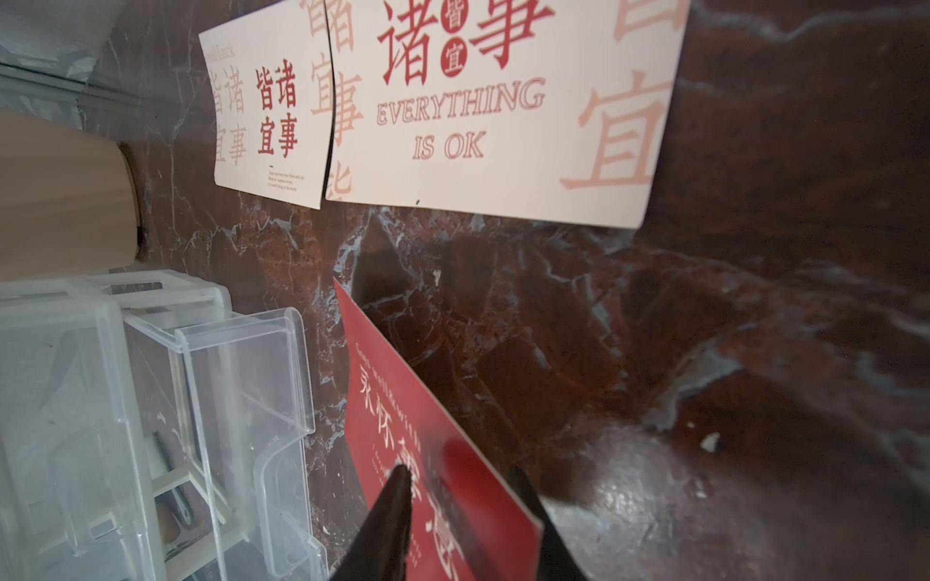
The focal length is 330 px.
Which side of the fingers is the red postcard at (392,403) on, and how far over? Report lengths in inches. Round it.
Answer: From here, 1 in to the left.
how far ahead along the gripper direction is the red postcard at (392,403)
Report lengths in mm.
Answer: 28 mm along the approach axis.
